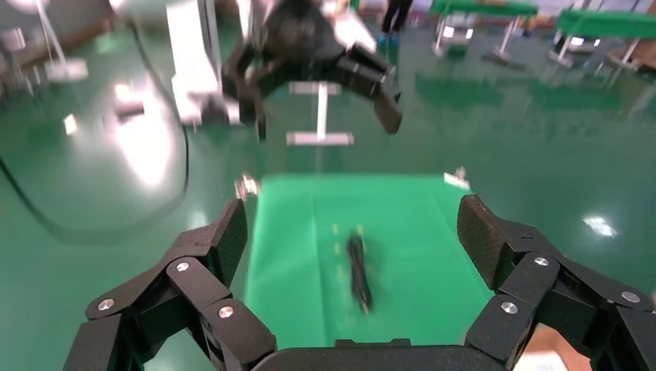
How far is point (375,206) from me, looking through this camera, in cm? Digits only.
88.6

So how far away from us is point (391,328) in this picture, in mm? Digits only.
610

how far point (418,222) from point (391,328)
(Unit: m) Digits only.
0.304

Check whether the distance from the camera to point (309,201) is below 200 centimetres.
Yes.

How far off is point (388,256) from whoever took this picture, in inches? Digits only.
29.4

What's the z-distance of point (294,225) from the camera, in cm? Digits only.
81.5

